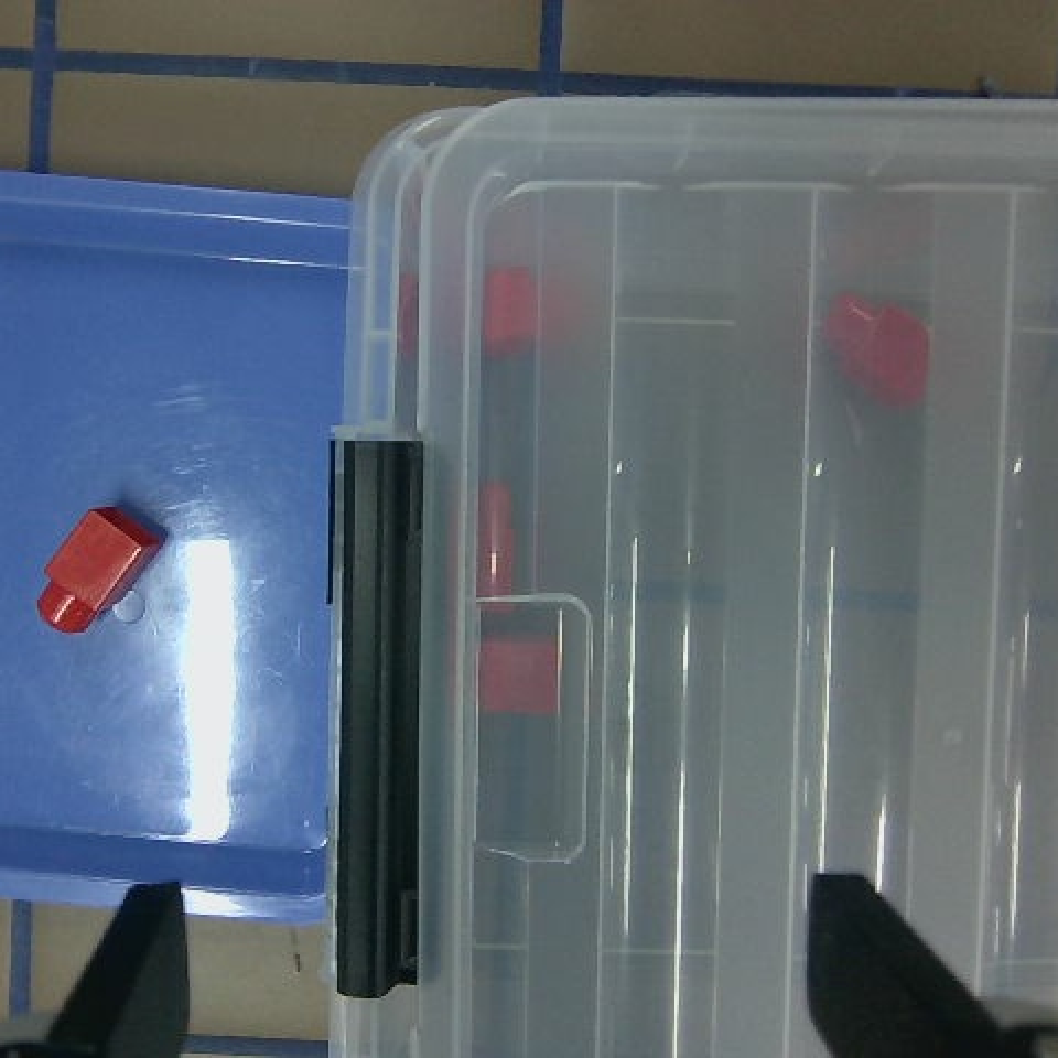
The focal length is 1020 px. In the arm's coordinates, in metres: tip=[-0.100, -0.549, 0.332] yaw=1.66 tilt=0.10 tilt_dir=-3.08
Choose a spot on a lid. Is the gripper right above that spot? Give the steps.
Lid: at (69, 347)
Where the gripper would land: (455, 709)
Error right in the picture ~ -0.172 m
Error up in the picture ~ 0.144 m
Picture right, in the arm's axes = (cos(yaw), sin(yaw)) = (cos(1.66), sin(1.66)) = (-0.089, 0.996)
Picture up, in the arm's axes = (-sin(yaw), cos(yaw)) = (-0.996, -0.089)
Move = error right * picture right + error up * picture up = -0.172 * (-0.089, 0.996) + 0.144 * (-0.996, -0.089) = (-0.128, -0.184) m
Target = tip + move = (-0.100, -0.549) + (-0.128, -0.184) = (-0.228, -0.733) m
Distance to move = sqrt((-0.128)**2 + (-0.184)**2) = 0.224 m
Lined up (within 0.02 m)? 0.224 >= 0.02, so no
